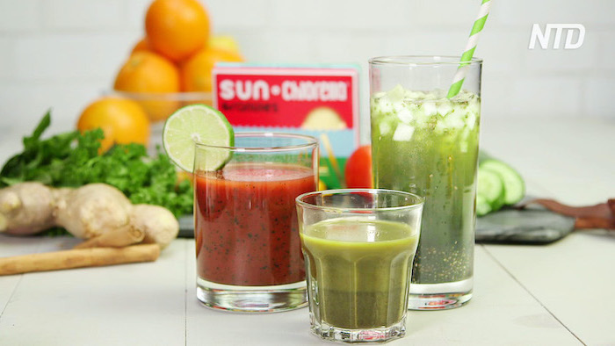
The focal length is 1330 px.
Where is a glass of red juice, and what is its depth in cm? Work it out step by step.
Position in the image: (252, 220)
Endpoints: (243, 310), (261, 133)
Apparent span = √((261 − 243)² + (310 − 133)²) = 178 px
Real span ≈ 11.6 cm
Depth = focal length × real span ÷ apparent span = 1330 × 11.6 ÷ 178 = 86.7 cm
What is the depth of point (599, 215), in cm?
106.9
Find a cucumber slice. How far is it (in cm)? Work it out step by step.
Position in the image: (508, 180)
Endpoints: (490, 159), (522, 198)
Apparent span = √((522 − 490)² + (198 − 159)²) = 50 px
Real span ≈ 4.2 cm
Depth = focal length × real span ÷ apparent span = 1330 × 4.2 ÷ 50 = 111.7 cm
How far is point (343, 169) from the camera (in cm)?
113.0
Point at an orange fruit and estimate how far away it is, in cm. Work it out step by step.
Position in the image: (116, 121)
Endpoints: (81, 113), (148, 128)
Apparent span = √((148 − 81)² + (128 − 113)²) = 69 px
Real span ≈ 6.7 cm
Depth = focal length × real span ÷ apparent span = 1330 × 6.7 ÷ 69 = 129.1 cm
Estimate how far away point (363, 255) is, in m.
0.796
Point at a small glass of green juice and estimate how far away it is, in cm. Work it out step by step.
Position in the image: (359, 261)
Endpoints: (358, 342), (359, 189)
Apparent span = √((359 − 358)² + (342 − 189)²) = 153 px
Real span ≈ 9.3 cm
Depth = focal length × real span ÷ apparent span = 1330 × 9.3 ÷ 153 = 80.8 cm
